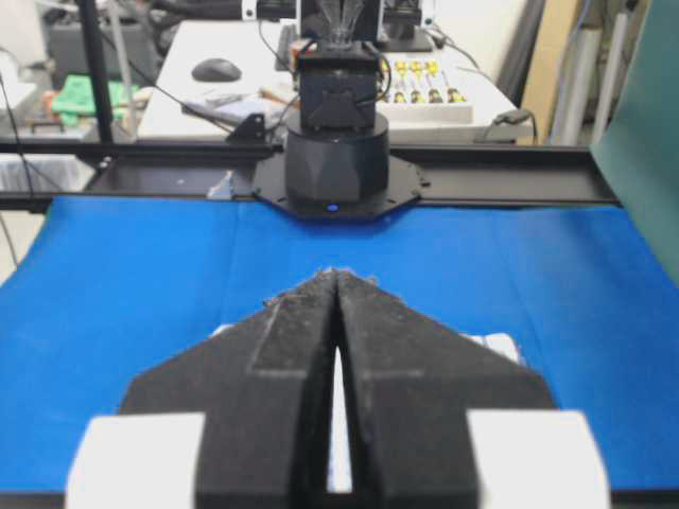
Q1. what depth is pixel x=506, y=123 at
[inches] Round it.
A1. 43 inches

Q2. Determine whether pixel x=367, y=164 is positioned farther from the camera than pixel x=192, y=181.
A2. Nope

Q3. From the camera's viewpoint, is pixel x=556, y=328 closer in than pixel x=402, y=218?
A3. Yep

Q4. What is the distance between the camera and pixel x=621, y=318 (inches)? Round it.
A4. 25 inches

Q5. Depth reading at pixel x=338, y=171 (inches)? Round it.
A5. 30 inches

Q6. Quick check: how far is pixel x=402, y=218 from pixel x=367, y=164 (inches)? Round it.
A6. 3 inches

Q7. Judging from the image, how far is pixel x=556, y=328 from pixel x=621, y=318 (inches)? Round it.
A7. 3 inches

